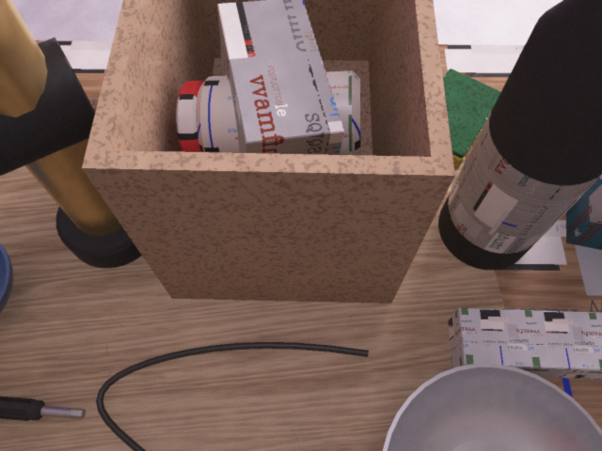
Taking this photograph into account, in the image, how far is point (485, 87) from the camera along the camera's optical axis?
1.811ft

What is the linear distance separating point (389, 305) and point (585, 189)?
0.188 metres

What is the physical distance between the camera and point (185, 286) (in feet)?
1.471

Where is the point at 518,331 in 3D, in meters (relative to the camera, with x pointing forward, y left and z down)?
(0.429, -0.177, 0.086)

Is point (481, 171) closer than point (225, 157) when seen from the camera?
No

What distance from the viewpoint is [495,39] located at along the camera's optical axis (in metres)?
1.664

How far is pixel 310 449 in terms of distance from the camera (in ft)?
1.389

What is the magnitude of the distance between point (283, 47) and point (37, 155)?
7.18 inches

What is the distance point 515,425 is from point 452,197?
0.194 metres

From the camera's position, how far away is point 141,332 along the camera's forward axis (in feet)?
1.529

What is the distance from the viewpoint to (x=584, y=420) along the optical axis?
0.394 metres

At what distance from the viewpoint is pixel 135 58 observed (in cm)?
33.1

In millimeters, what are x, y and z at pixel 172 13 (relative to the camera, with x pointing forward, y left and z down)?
(417, 102, -168)

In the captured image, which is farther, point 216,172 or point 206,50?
point 206,50

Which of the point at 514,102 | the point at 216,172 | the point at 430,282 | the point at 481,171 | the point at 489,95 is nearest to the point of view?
the point at 216,172

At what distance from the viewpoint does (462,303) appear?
18.80 inches

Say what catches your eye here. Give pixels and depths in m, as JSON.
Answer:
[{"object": "box", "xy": [277, 79], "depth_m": 0.361}]

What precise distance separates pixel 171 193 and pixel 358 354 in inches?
9.18
